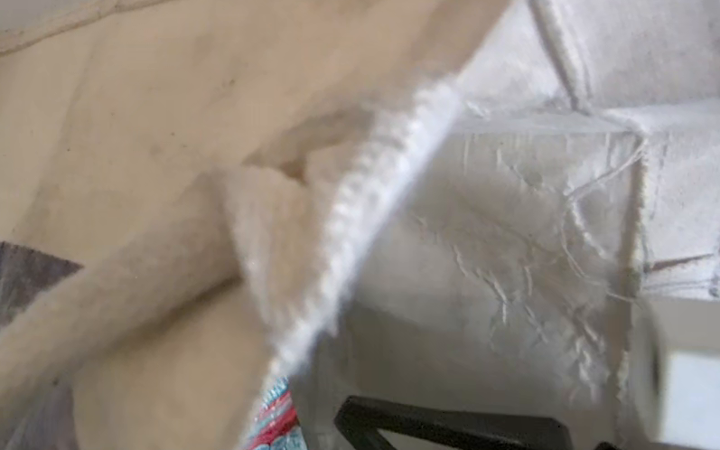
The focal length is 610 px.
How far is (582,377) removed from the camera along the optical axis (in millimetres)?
270

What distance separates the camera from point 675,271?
0.834ft

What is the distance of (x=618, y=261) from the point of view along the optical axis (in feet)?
0.828

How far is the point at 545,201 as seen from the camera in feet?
0.809

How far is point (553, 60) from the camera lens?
167mm

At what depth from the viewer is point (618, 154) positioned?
0.748ft

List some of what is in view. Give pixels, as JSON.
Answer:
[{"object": "thick rope handle", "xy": [42, 336]}]

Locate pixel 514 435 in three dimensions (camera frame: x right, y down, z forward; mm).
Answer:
(50, 69, 252)

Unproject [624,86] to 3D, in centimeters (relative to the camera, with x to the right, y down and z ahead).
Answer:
(6.4, -3.4, 18.5)

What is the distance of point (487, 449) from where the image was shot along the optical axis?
252 millimetres

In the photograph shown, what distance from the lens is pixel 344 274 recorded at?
68 millimetres
